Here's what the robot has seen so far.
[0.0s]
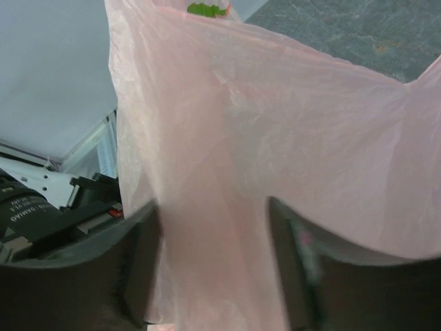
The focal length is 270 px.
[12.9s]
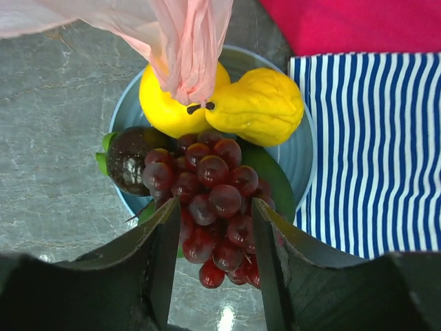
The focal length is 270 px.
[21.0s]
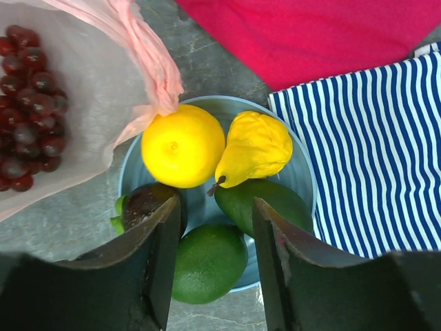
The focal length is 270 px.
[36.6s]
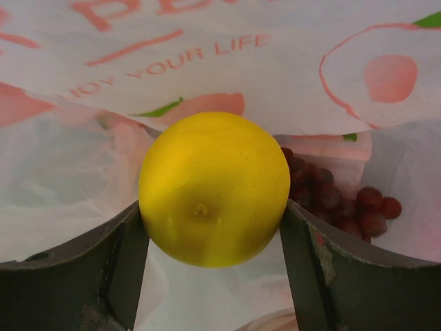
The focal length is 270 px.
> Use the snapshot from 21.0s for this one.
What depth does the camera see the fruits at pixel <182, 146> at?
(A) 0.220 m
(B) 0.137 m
A
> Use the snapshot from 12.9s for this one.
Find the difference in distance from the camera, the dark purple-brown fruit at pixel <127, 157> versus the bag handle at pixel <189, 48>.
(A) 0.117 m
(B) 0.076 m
B
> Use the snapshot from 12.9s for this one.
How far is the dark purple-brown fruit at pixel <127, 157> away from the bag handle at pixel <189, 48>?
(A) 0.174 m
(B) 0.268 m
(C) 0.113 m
C
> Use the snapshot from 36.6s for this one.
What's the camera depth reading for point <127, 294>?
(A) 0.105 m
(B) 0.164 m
A
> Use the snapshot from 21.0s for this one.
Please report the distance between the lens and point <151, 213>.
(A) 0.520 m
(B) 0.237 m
B
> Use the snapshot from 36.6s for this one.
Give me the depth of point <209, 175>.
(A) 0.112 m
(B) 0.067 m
A
